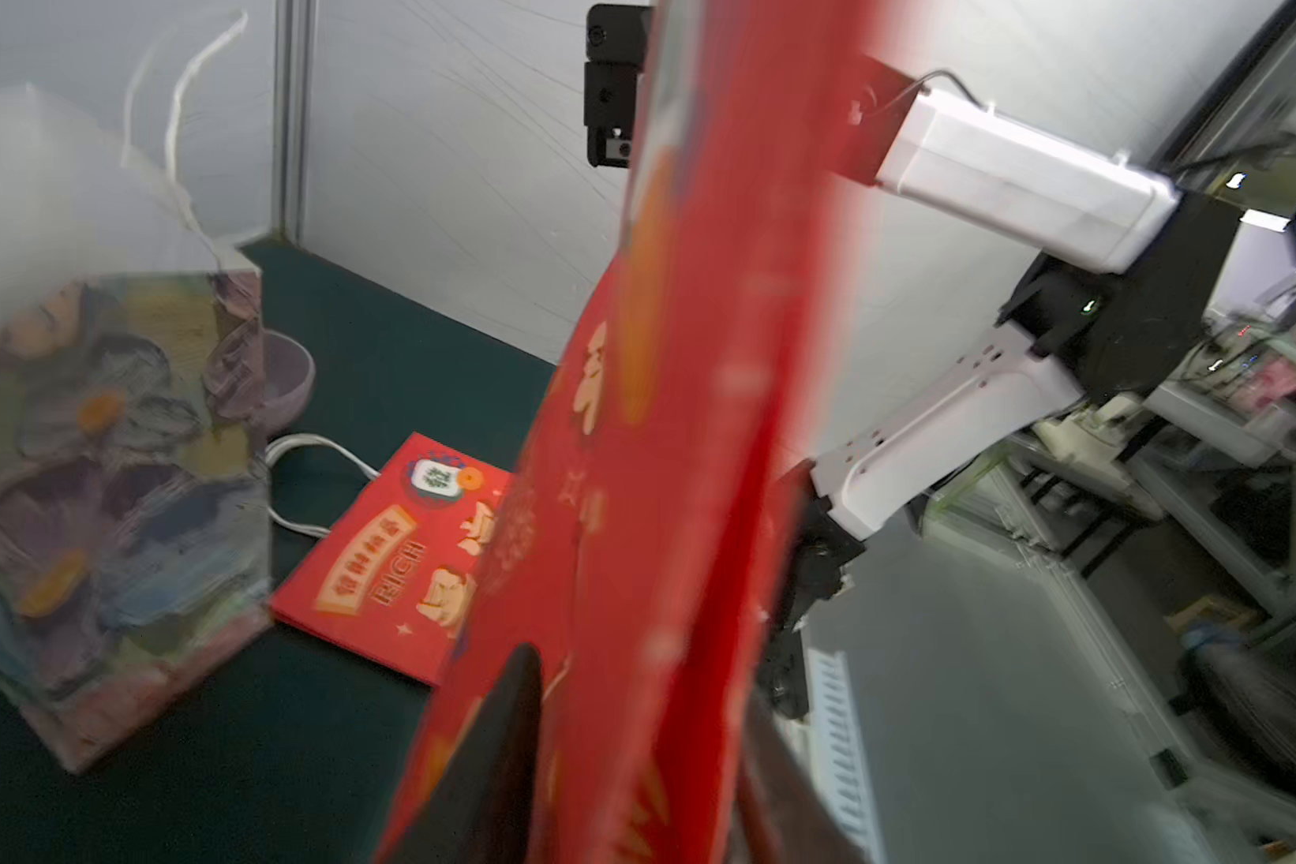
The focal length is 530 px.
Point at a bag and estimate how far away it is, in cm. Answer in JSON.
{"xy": [72, 480], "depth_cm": 21.4}
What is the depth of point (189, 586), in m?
0.290
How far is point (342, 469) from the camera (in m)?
0.492
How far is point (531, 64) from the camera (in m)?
0.654
